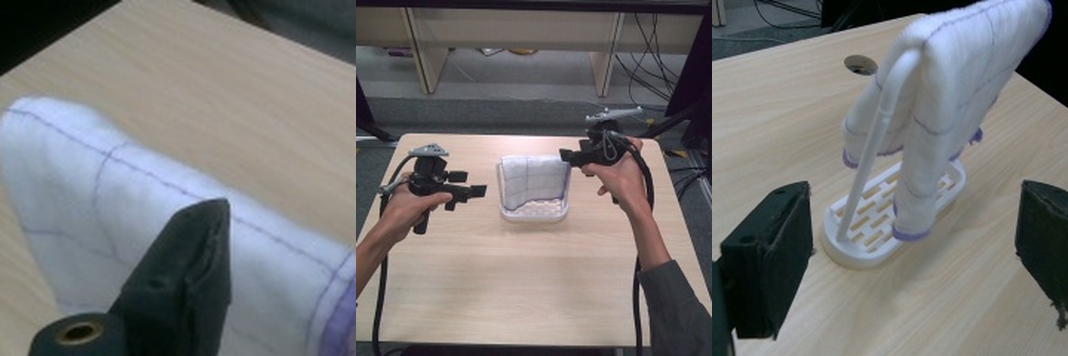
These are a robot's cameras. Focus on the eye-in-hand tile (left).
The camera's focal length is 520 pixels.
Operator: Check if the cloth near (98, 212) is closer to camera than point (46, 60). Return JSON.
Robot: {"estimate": true}
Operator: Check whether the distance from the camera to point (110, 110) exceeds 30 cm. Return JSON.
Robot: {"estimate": true}
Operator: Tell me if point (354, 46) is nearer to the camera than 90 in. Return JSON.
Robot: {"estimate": true}
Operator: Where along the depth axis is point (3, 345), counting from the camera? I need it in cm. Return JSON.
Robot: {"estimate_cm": 37.3}
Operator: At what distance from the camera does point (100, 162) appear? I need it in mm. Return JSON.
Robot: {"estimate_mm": 168}
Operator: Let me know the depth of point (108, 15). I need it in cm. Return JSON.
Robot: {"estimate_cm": 61.4}
